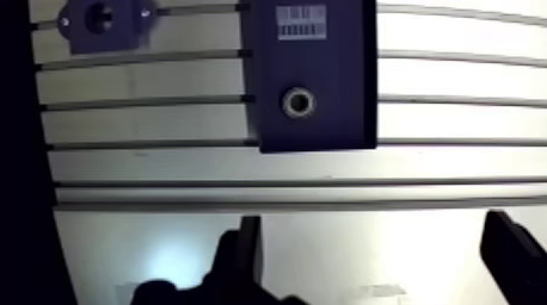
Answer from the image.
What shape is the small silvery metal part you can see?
It is a round ring with a hole in the middle.
Give me the range from the camera to the spot at pixel <481, 20>. Use cm.
46
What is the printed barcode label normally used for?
Identifying an item by scanning
How far from the camera would you say the dark blue rectangular tray at <327, 75> is? Use cm.
48
depth from camera for the bearing at <299, 101>
Use cm.
49
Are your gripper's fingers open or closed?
They are open, with a wide gap between them.
If I'm looking through this camera, how far away is the housing at <117, 32>? Use cm.
45
